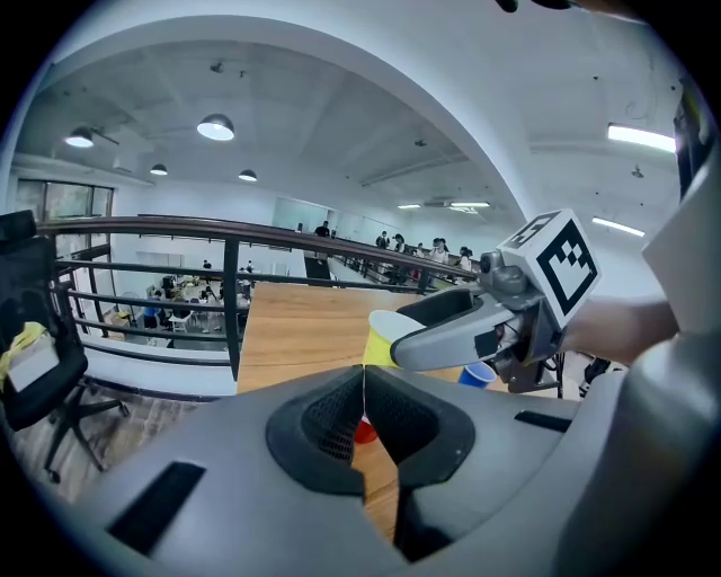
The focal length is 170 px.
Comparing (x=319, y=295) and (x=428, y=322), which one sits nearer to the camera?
(x=428, y=322)

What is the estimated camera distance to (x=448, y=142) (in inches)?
105.44

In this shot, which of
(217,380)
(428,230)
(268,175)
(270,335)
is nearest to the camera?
(270,335)

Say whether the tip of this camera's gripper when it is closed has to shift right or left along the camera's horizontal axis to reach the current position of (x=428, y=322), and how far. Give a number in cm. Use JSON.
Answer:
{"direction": "right", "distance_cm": 7.8}

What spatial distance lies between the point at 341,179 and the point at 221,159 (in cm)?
394.4

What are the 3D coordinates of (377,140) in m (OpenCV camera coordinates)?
(0.397, -3.445, 3.317)

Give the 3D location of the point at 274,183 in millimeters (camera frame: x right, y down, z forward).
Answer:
(-2735, -3214, 4553)

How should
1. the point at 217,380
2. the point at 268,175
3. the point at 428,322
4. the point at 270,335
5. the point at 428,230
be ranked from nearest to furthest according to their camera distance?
1. the point at 428,322
2. the point at 270,335
3. the point at 217,380
4. the point at 268,175
5. the point at 428,230

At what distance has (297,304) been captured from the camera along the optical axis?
55.9 cm

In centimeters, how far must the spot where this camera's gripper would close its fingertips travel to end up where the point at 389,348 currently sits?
3.0

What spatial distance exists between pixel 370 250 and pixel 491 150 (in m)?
1.85

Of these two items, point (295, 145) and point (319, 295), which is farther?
point (295, 145)

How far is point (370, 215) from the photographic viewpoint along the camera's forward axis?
19.965 feet

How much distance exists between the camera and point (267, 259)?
4.78m

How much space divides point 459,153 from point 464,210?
2217mm

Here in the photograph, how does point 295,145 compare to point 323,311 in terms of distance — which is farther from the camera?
point 295,145

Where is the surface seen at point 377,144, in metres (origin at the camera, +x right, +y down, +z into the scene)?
(0.414, -3.476, 3.502)

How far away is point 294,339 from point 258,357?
0.10 meters

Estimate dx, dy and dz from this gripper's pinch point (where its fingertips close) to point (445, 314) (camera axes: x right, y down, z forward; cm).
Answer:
(9.6, -1.6, 8.6)

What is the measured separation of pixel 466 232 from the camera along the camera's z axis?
16.003ft

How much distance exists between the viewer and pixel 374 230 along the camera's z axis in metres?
5.86

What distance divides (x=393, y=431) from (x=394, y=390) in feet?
0.09

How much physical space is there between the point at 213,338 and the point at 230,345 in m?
0.10

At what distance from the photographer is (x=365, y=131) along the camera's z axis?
3.07m

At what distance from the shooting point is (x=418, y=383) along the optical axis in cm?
7.8

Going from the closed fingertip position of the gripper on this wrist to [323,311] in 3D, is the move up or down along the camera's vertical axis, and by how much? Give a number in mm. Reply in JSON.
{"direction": "down", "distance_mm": 37}

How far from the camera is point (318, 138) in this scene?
3.56 metres
